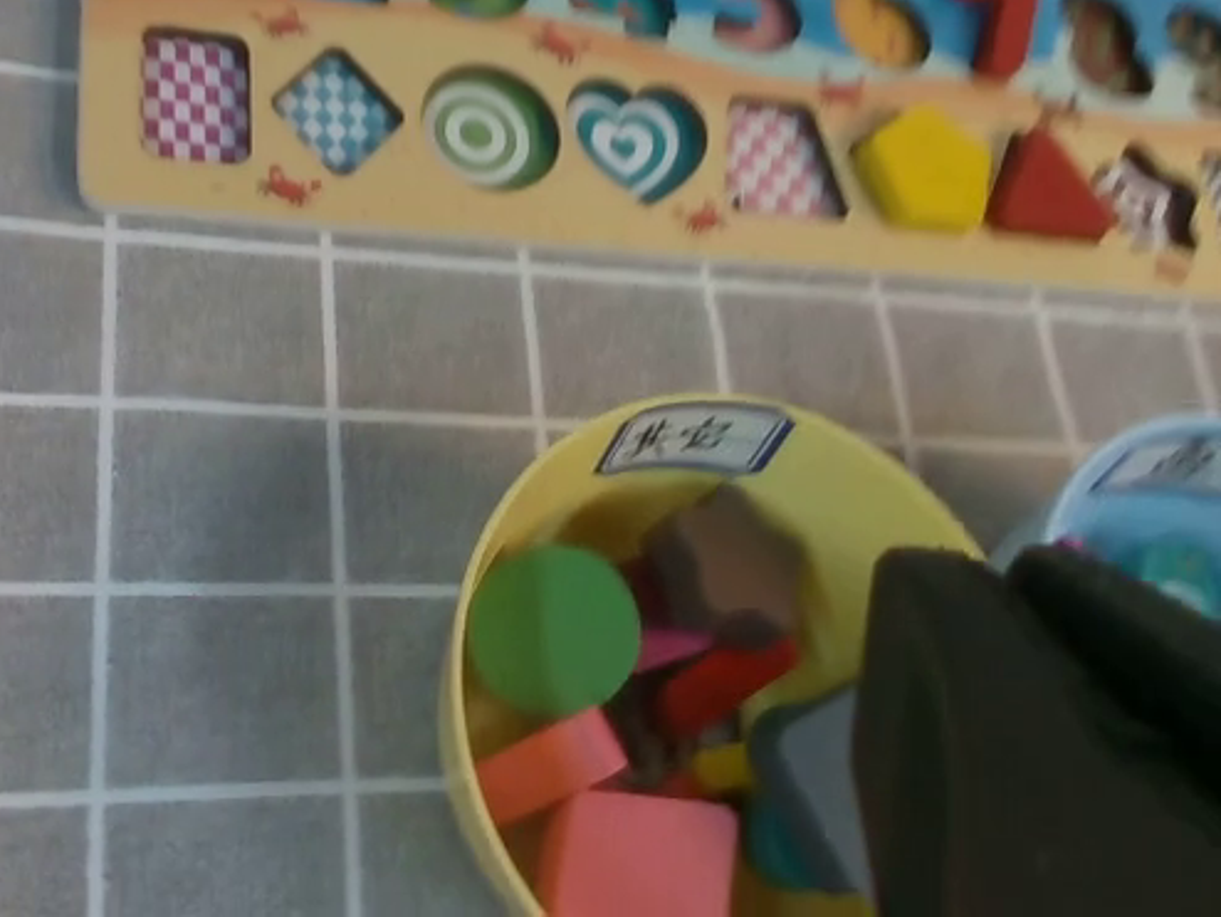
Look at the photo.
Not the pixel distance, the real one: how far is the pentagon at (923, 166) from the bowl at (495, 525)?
18 centimeters.
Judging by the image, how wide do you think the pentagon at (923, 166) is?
4 centimeters.
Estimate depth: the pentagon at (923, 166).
38 centimeters.
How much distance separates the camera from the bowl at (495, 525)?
26 centimeters.
